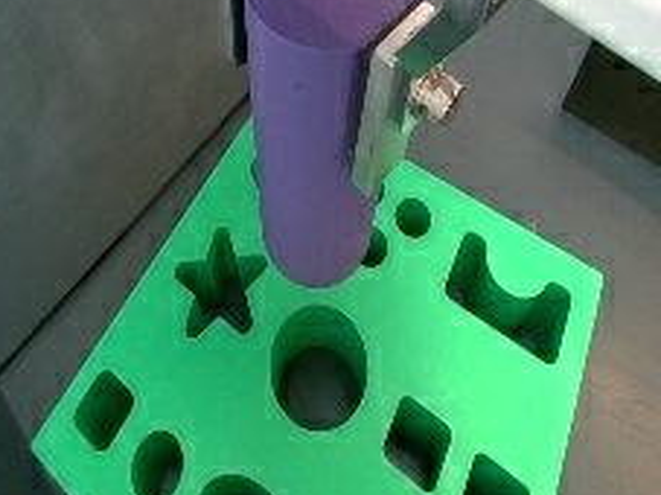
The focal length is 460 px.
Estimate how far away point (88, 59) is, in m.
0.333
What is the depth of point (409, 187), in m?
0.291
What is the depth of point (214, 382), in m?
0.246
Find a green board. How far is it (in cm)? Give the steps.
Location: (464, 336)
Edge pixels: (113, 325), (568, 426)
Size in the image = √((568 − 113)² + (426 − 325)²) = 466 px
True size ≈ 24.5 cm
Distance = focal length × true size / size in the image = 460 × 24.5 / 466 = 24.2 cm
